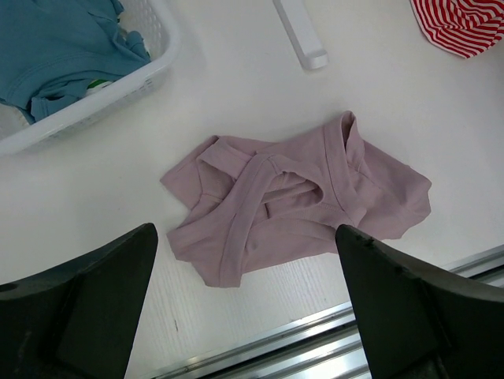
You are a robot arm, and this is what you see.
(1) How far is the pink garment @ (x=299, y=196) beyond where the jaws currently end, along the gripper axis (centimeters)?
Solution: Around 15.1 centimeters.
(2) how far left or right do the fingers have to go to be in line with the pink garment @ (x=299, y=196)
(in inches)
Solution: 2.2 inches right.
